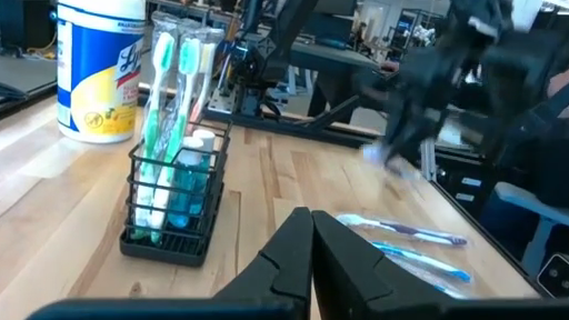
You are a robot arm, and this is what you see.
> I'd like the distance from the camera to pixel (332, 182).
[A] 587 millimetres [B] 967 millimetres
A
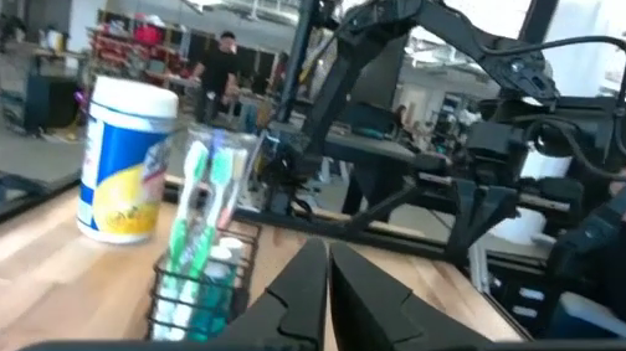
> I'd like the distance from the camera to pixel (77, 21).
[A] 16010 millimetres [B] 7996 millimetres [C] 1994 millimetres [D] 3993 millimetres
D
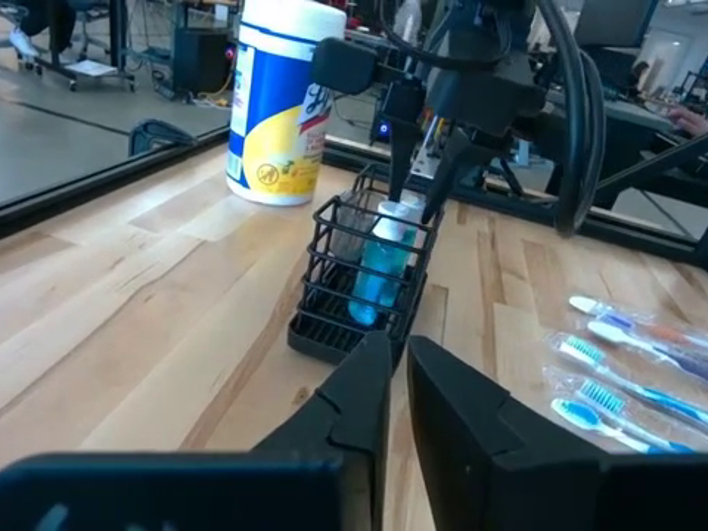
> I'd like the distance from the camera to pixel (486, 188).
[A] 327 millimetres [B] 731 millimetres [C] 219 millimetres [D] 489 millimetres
B
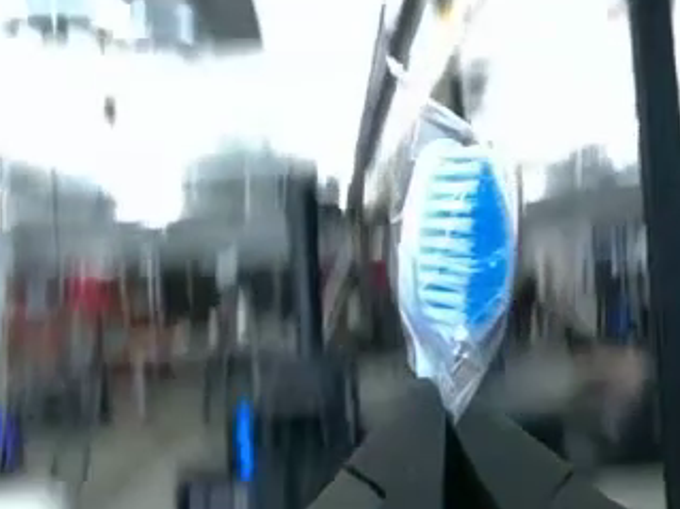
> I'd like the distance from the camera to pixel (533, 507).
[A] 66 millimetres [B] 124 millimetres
A
